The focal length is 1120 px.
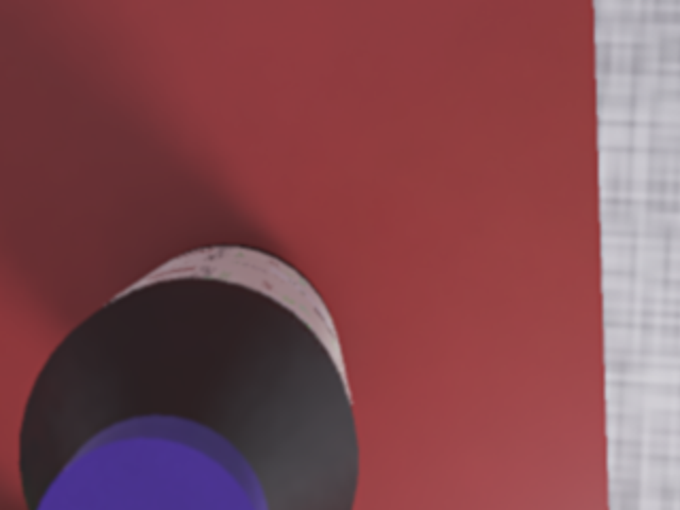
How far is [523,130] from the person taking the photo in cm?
30.3

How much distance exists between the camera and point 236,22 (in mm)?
298

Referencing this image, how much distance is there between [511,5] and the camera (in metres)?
0.300

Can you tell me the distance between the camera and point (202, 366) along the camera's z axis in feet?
0.559

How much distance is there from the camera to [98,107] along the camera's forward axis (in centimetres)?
29.8
